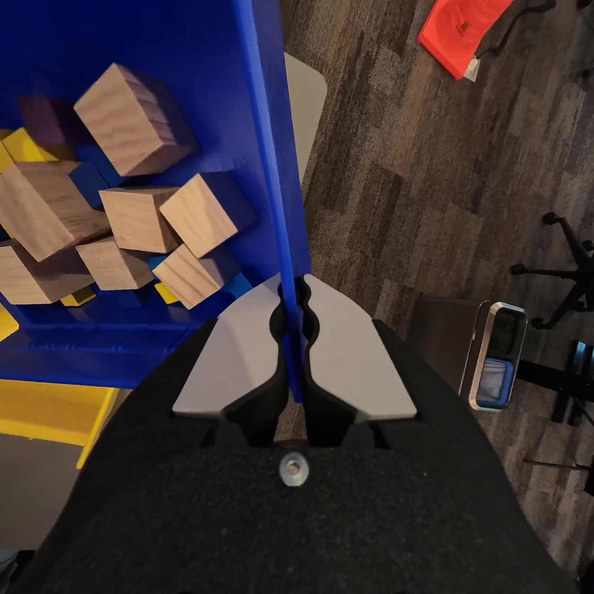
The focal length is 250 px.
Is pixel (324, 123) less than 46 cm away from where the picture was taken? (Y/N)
N
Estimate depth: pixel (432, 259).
About 130.4 cm from the camera.
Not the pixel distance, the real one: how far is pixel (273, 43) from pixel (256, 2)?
It's about 2.8 cm.
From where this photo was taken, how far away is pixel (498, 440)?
It's about 154.2 cm away.
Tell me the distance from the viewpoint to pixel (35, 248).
Looks like 16.9 cm.
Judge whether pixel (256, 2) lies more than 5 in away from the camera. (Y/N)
N
